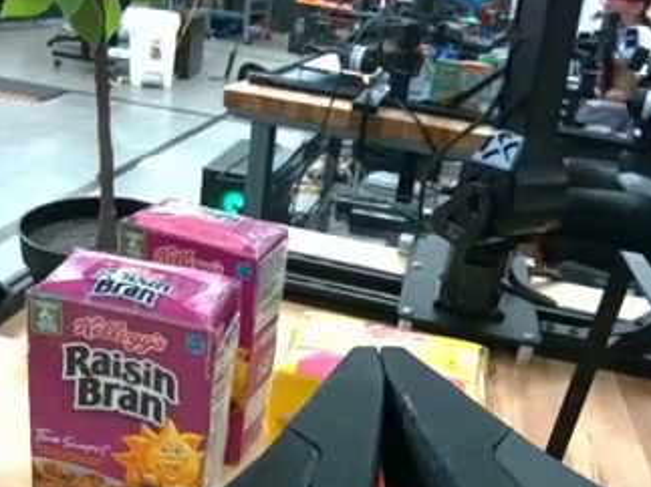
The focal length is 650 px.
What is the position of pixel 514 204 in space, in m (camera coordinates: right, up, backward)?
(0.153, 0.031, -0.529)

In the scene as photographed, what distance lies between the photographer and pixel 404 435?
8.2cm

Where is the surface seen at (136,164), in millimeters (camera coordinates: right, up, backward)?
(-1049, 438, -3631)

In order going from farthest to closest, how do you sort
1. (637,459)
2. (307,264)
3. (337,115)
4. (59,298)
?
1. (337,115)
2. (307,264)
3. (637,459)
4. (59,298)

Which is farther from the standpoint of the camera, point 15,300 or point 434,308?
point 434,308

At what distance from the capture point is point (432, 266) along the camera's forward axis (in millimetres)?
665

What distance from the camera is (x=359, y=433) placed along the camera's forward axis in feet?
0.236

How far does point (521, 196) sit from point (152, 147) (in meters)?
3.711

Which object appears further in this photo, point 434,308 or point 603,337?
point 434,308

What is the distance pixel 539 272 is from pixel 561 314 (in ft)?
0.384

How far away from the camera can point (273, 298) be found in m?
0.325

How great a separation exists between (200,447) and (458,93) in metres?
1.557

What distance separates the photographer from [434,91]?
1676 mm

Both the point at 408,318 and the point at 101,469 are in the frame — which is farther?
the point at 408,318

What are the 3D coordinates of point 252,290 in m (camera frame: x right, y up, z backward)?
(-0.033, -0.022, -0.300)

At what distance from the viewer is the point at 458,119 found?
5.200 ft

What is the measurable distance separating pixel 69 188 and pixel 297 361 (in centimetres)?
330.2

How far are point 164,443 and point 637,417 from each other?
1.350ft

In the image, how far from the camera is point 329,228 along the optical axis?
2528 millimetres

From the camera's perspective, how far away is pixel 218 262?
11.89 inches

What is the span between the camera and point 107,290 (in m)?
0.239

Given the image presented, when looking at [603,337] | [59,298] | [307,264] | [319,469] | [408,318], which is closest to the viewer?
[319,469]

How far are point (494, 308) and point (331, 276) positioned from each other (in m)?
0.159
